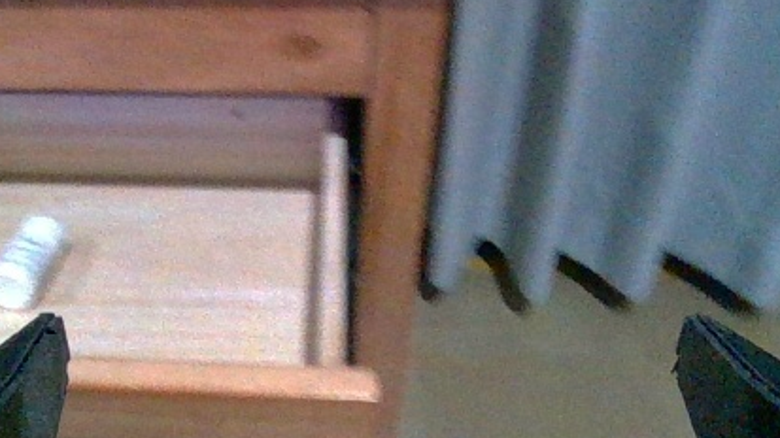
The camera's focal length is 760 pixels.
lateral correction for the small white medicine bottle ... left
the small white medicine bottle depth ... 44.5 centimeters
